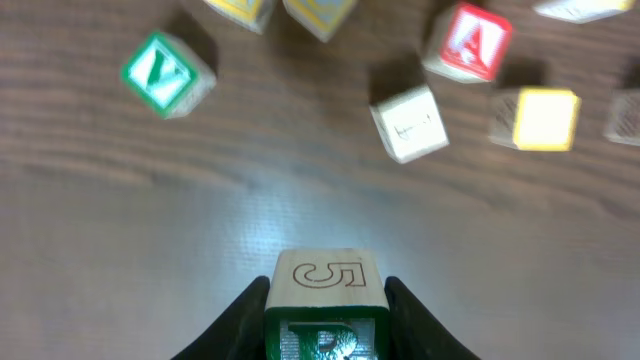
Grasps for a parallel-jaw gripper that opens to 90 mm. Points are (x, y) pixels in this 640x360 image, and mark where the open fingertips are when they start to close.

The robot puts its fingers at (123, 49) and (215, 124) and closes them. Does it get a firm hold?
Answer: Yes

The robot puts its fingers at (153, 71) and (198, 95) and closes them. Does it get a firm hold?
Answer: No

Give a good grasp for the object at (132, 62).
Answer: [[149, 109], [211, 42]]

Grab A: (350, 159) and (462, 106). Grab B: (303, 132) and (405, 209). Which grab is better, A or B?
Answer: A

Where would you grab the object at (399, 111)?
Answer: [[361, 138], [442, 103]]

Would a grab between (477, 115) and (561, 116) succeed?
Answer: Yes

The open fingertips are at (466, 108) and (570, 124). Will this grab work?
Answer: Yes

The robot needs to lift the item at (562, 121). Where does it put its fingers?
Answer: [[514, 152], [530, 78]]

